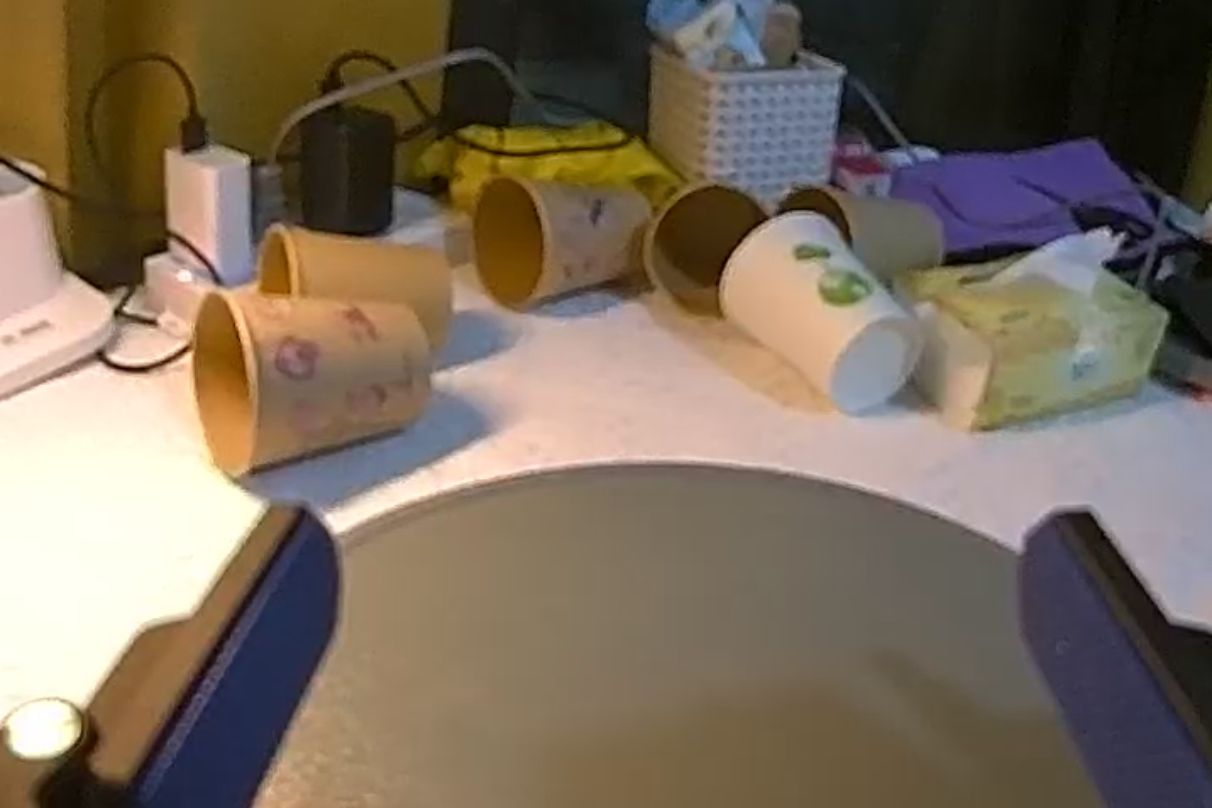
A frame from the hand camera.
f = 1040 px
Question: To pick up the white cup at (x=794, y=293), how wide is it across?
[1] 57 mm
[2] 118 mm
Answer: 1

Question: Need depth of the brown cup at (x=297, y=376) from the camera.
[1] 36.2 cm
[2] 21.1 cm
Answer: 1

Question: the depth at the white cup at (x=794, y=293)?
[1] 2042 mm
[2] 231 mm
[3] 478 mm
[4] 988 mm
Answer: 3

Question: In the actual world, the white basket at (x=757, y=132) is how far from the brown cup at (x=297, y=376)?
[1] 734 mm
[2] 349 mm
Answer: 2

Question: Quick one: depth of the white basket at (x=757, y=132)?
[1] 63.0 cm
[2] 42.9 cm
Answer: 1

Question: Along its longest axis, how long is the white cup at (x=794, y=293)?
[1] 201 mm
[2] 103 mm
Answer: 2

